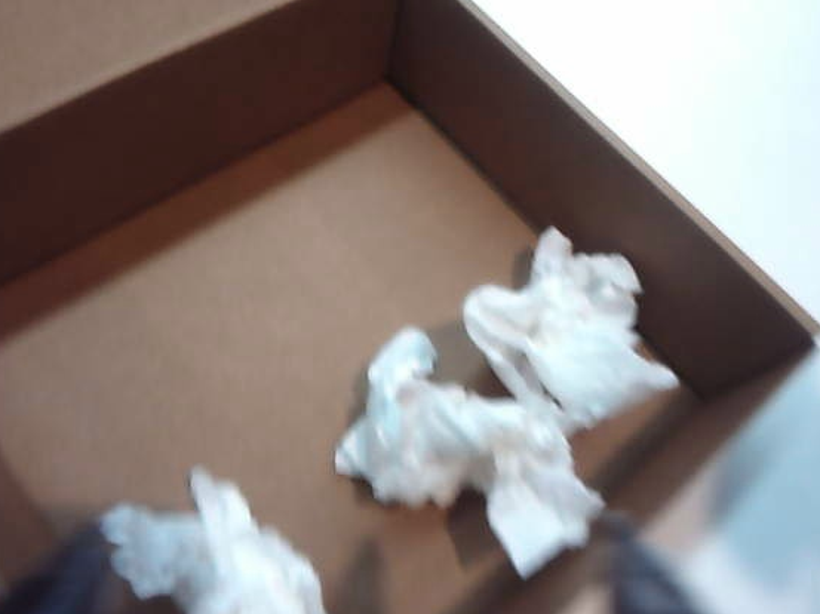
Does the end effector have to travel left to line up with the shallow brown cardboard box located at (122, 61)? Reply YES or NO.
YES
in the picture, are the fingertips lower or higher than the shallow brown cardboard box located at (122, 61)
lower
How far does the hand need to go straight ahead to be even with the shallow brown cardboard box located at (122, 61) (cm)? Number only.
13.8
